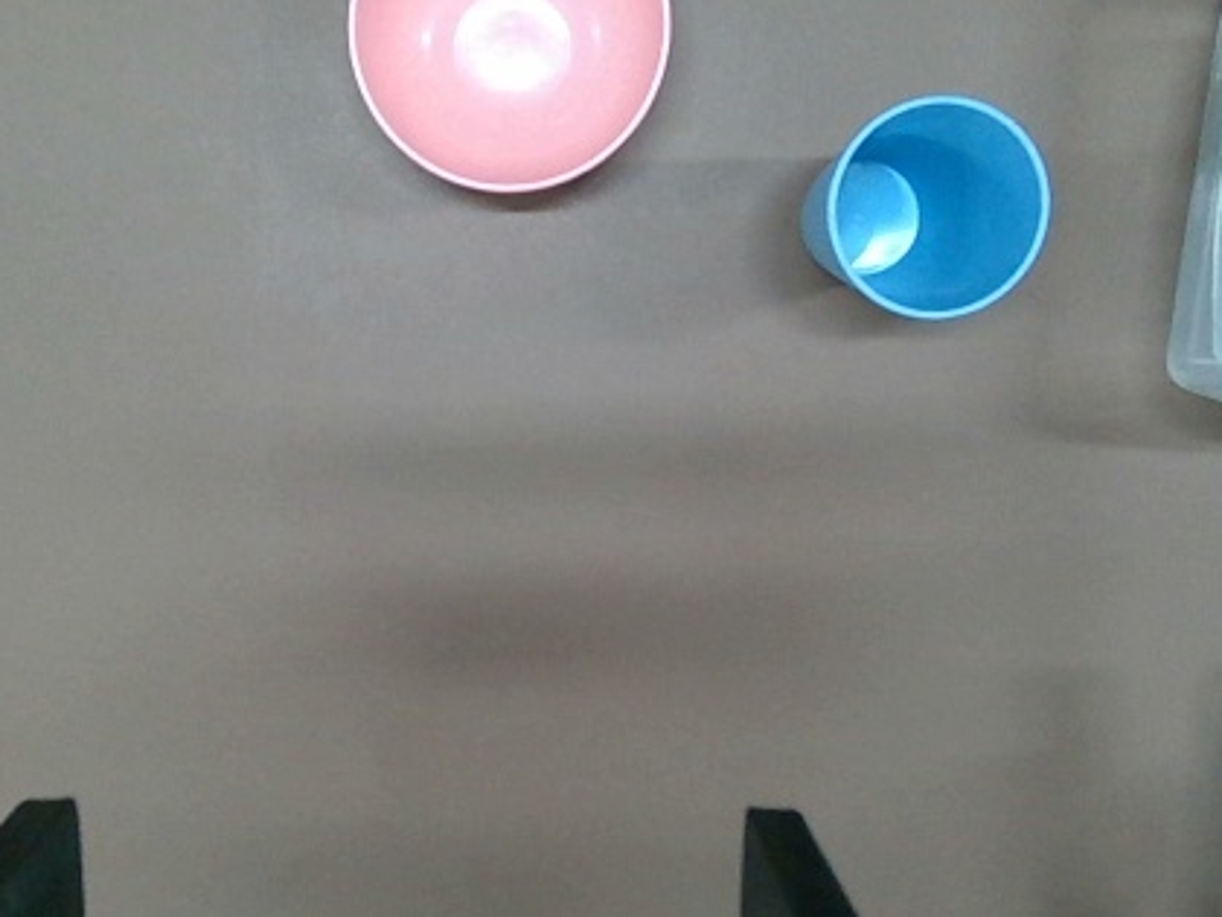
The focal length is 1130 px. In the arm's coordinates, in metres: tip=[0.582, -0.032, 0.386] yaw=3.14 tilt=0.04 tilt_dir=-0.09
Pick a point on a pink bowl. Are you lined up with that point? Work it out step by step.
Pink bowl: pixel (507, 24)
Spot straight below the gripper: (501, 453)
Error right in the image ≈ 0.006 m
Error up in the image ≈ 0.199 m
Image right, in the arm's axes = (cos(yaw), sin(yaw)) = (cos(3.14), sin(3.14)) = (-1.000, 0.002)
Image up, in the arm's axes = (-sin(yaw), cos(yaw)) = (-0.002, -1.000)
Move = error right × image right + error up × image up = 0.006 × (-1.000, 0.002) + 0.199 × (-0.002, -1.000) = (-0.006, -0.199) m
New position = tip + move = (0.582, -0.032) + (-0.006, -0.199) = (0.576, -0.231) m
Length of the move = √((-0.006)² + (-0.199)²) = 0.199 m
Lined up (within 0.02 m)? 0.199 ≥ 0.02, so no
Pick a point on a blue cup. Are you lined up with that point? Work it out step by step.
Blue cup: pixel (935, 208)
Spot straight below the gripper: (501, 453)
Error right in the image ≈ 0.198 m
Error up in the image ≈ 0.113 m
Image right, in the arm's axes = (cos(yaw), sin(yaw)) = (cos(3.14), sin(3.14)) = (-1.000, 0.002)
Image up, in the arm's axes = (-sin(yaw), cos(yaw)) = (-0.002, -1.000)
Move = error right × image right + error up × image up = 0.198 × (-1.000, 0.002) + 0.113 × (-0.002, -1.000) = (-0.198, -0.113) m
New position = tip + move = (0.582, -0.032) + (-0.198, -0.113) = (0.384, -0.145) m
Length of the move = √((-0.198)² + (-0.113)²) = 0.228 m
Lined up (within 0.02 m)? 0.228 ≥ 0.02, so no
